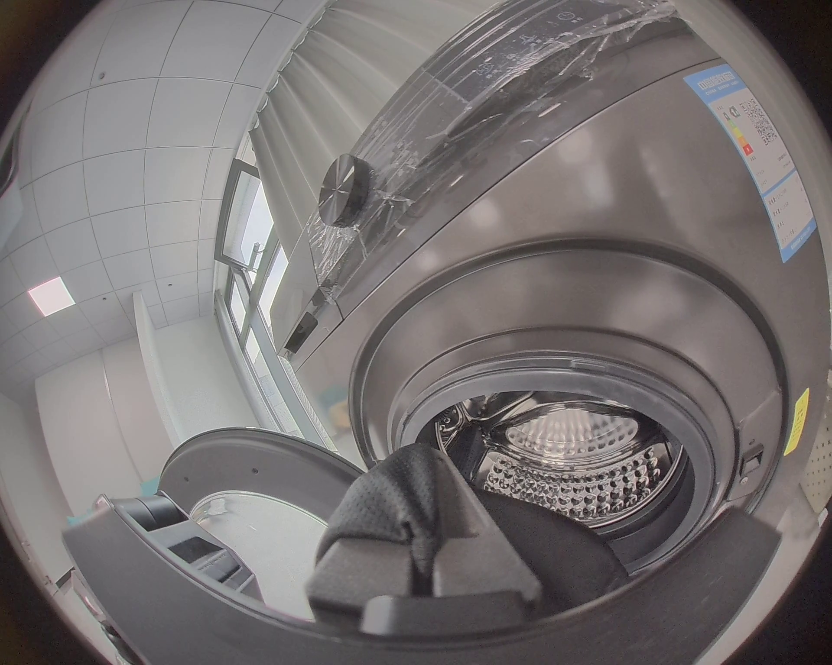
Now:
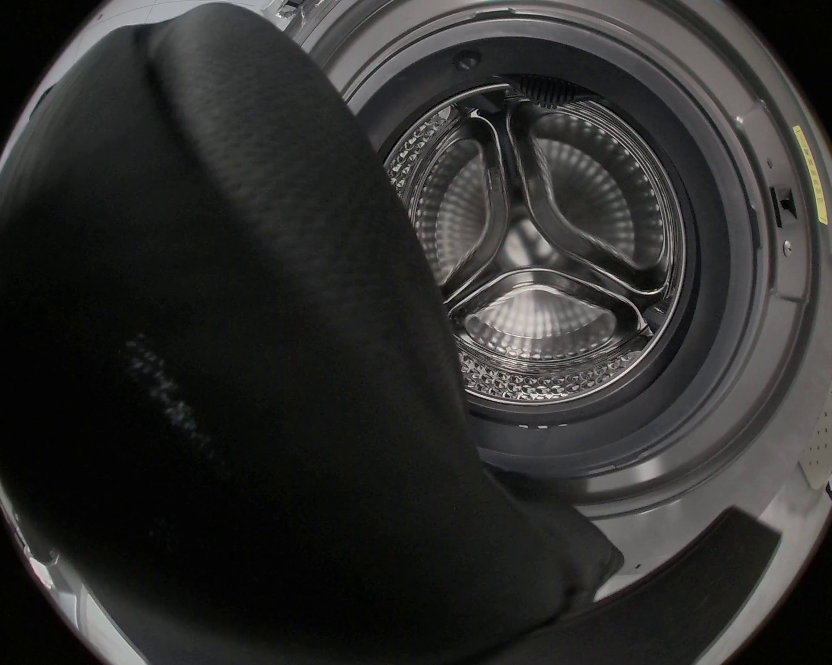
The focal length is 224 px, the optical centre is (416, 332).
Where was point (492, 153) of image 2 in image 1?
hidden
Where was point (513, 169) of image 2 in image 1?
hidden
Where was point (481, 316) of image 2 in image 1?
[521, 429]
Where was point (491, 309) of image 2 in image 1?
[530, 425]
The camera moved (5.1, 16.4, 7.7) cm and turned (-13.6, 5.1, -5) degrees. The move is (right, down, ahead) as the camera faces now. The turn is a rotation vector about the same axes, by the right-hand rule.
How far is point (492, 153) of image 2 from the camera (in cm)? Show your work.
In image 1: hidden, so can't triangulate
Estimated depth ≈ 32.7 cm
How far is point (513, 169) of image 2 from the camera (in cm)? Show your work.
In image 1: hidden, so can't triangulate
Estimated depth ≈ 31.3 cm
